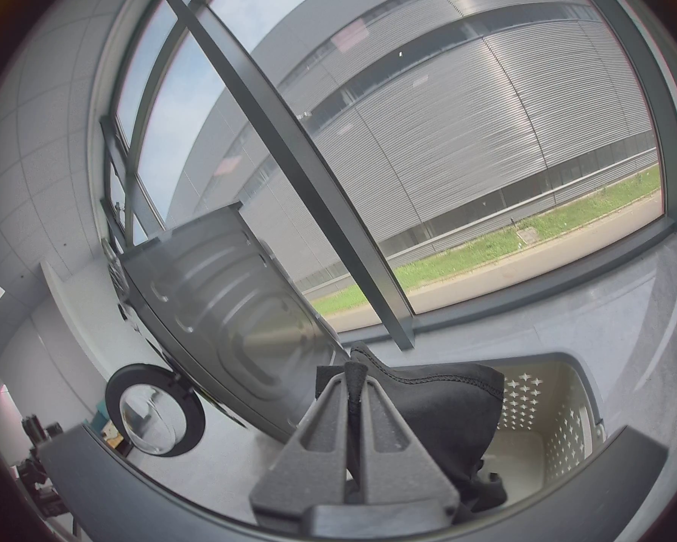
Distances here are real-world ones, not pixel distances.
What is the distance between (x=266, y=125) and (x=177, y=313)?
1.945ft

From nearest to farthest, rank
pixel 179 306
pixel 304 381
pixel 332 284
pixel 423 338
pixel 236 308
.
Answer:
pixel 179 306
pixel 236 308
pixel 304 381
pixel 423 338
pixel 332 284

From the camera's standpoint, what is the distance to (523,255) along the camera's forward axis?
54.9 cm

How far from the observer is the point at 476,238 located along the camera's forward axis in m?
0.599

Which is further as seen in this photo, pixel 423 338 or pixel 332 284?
pixel 332 284

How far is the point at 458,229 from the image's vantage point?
610 millimetres

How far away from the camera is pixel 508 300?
0.594 meters

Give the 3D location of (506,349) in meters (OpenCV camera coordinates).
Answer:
(0.559, 0.263, 0.498)

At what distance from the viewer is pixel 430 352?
0.700 meters

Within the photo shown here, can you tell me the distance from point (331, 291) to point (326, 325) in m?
0.315

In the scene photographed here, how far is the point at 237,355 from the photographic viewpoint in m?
0.419

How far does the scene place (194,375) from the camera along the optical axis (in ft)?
1.083

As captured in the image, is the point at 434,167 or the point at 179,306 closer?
the point at 179,306

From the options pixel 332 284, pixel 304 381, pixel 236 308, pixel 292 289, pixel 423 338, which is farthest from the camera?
pixel 332 284

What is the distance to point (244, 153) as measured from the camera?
0.753 m

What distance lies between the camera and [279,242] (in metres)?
0.947

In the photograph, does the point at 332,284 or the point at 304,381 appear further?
the point at 332,284

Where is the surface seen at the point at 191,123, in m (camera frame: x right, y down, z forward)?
(-0.796, -0.784, 0.751)

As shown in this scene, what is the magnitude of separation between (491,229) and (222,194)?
1.231 m

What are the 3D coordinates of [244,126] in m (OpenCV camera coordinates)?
(-0.410, -0.616, 0.685)

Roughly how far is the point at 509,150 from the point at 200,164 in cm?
137.3

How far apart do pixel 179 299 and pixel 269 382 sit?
295mm

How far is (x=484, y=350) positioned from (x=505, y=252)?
0.363m
